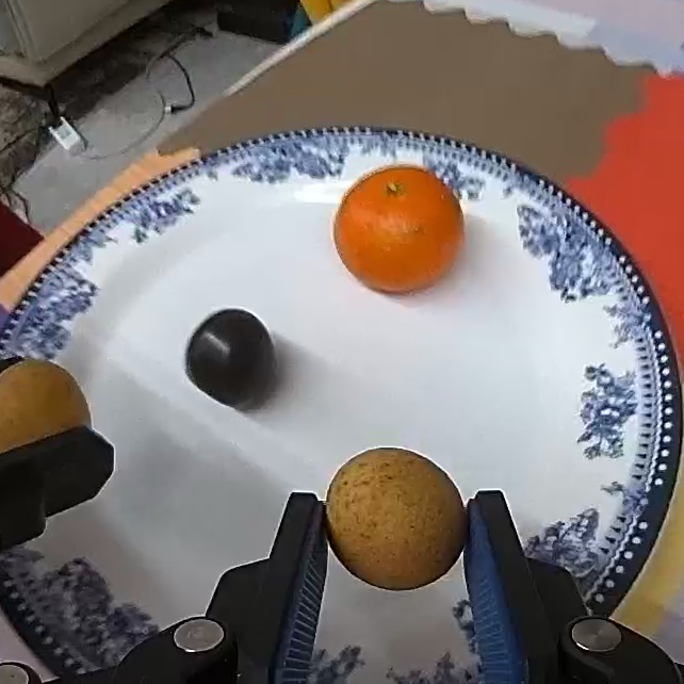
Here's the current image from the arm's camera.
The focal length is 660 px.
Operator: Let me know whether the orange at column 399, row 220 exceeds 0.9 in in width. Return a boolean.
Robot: true
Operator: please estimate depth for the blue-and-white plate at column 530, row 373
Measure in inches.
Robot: around 7.5 in
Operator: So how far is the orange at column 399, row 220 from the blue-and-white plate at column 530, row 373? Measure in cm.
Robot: around 6.0 cm
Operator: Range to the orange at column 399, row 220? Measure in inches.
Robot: around 7.6 in
